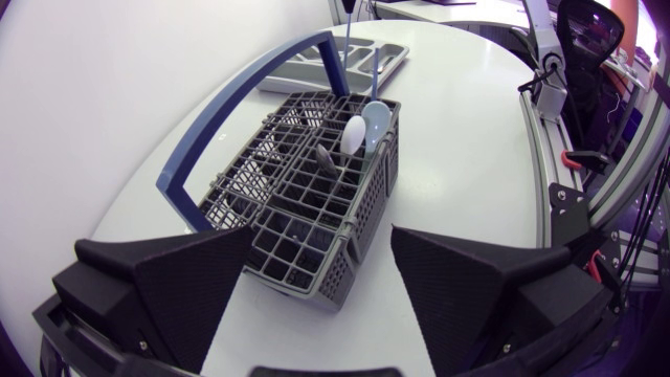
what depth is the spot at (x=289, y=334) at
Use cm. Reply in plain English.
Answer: In camera coordinates, the spot at (x=289, y=334) has a depth of 22.1 cm.
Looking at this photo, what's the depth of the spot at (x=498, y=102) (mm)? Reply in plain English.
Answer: Relative to the camera, the spot at (x=498, y=102) sits at a depth of 385 mm.
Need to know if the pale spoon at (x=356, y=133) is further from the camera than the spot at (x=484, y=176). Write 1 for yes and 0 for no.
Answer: 0
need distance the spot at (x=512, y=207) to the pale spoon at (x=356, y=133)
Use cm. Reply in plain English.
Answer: Between the spot at (x=512, y=207) and the pale spoon at (x=356, y=133), the distance is 25.2 cm.
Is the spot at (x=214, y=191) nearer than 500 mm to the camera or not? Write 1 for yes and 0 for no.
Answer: 1
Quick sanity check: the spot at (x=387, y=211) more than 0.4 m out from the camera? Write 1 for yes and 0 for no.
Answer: 0
